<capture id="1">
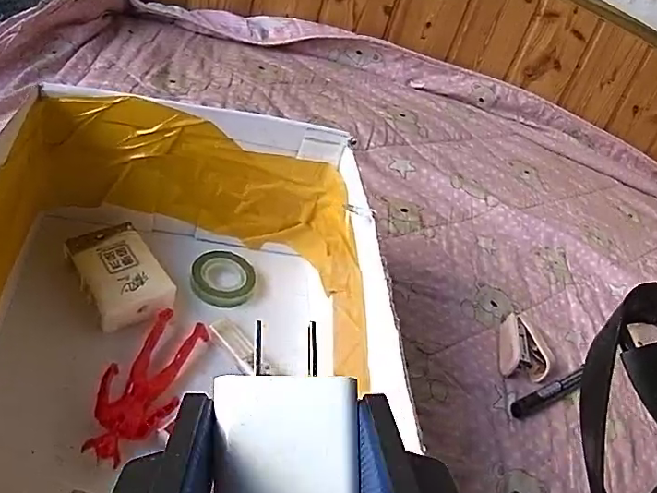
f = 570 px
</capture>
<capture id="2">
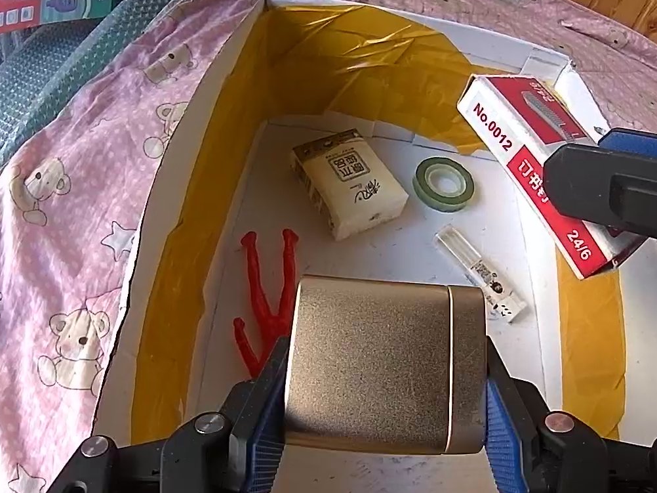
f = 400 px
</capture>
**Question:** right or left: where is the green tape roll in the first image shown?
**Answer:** left

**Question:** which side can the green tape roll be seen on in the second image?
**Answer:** right

